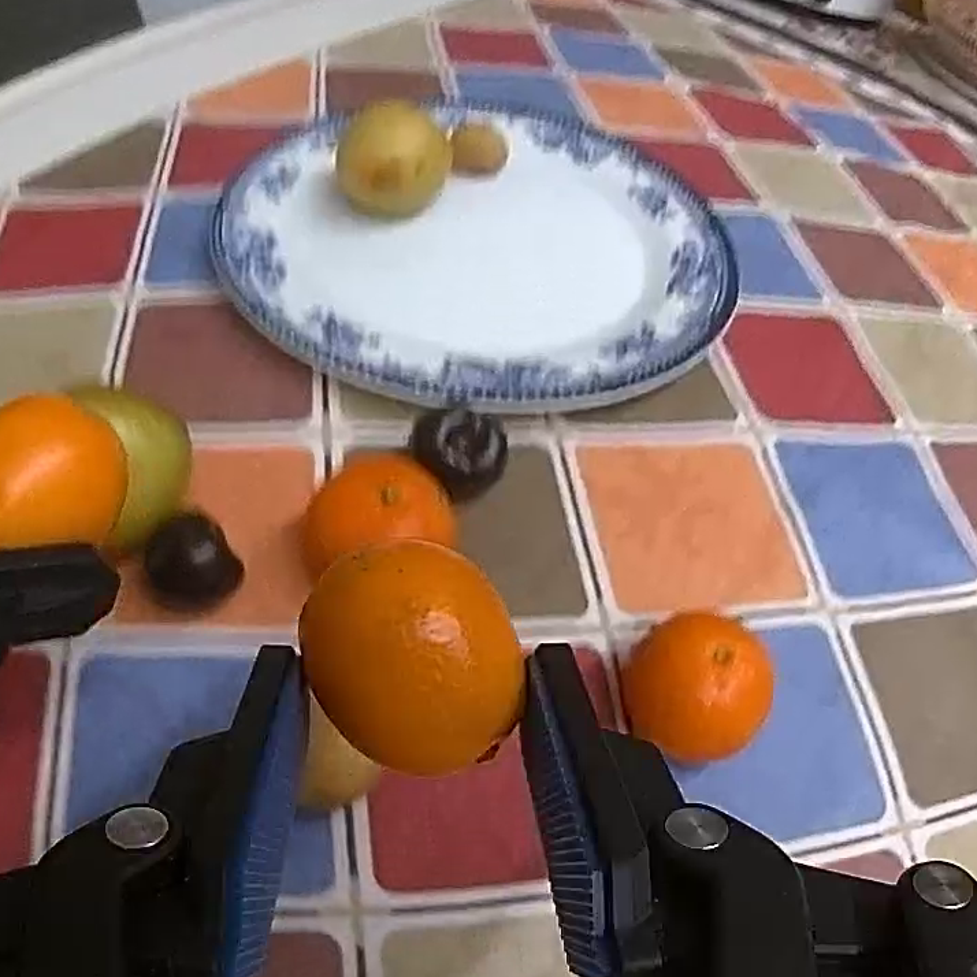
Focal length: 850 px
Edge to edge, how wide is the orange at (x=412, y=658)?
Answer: 3.0 centimeters.
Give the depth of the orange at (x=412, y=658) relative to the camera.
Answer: 11.0 centimeters.
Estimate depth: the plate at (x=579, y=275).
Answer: 33.5 centimeters.
